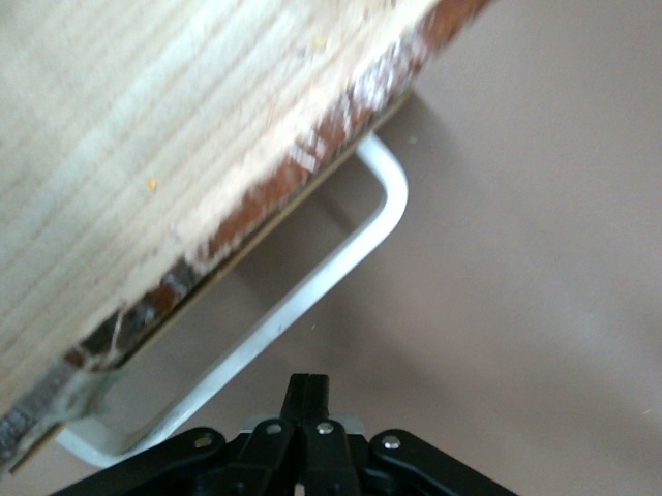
Along the camera's viewing axis, the handle near (310, 300) is 0.152 meters out.
Of pixel (495, 68) and pixel (546, 394), the camera is closer to pixel (495, 68).
The camera is separated from pixel (320, 197) by 0.282 meters.
The distance between the lens and pixel (67, 19) is 0.157 meters.
